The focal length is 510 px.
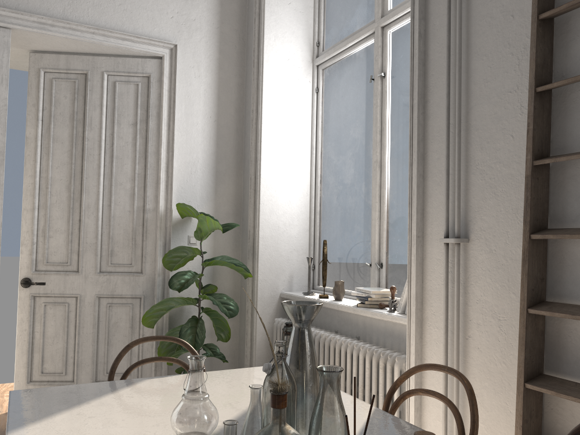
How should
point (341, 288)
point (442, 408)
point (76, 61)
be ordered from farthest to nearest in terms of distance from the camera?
point (76, 61)
point (341, 288)
point (442, 408)

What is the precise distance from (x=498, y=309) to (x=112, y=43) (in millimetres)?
3390

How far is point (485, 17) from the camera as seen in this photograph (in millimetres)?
2138

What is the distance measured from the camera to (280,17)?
425cm

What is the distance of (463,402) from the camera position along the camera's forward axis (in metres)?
2.14

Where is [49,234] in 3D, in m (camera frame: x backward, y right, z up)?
(-4.04, -1.89, -0.14)

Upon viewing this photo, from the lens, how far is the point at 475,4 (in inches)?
86.2

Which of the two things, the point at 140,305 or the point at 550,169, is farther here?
the point at 140,305

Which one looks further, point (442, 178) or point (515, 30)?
point (442, 178)

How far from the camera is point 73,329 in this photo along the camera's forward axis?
401 centimetres

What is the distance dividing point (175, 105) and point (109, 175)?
76cm

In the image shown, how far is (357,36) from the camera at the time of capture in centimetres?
380

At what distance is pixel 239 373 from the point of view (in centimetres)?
213

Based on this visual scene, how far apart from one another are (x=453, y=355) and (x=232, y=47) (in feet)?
10.7

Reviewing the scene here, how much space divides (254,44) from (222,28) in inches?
14.9

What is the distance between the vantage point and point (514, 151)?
1.98m

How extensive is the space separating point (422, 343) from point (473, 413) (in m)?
0.81

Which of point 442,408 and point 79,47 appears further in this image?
point 79,47

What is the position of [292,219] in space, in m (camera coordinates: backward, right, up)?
(-4.23, 0.02, -0.02)

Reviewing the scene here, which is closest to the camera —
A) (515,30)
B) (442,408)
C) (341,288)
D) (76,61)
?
(515,30)

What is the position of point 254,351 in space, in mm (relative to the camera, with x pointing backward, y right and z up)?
(-4039, -283, -1055)

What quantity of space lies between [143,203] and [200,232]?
0.61m

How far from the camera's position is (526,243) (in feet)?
5.85
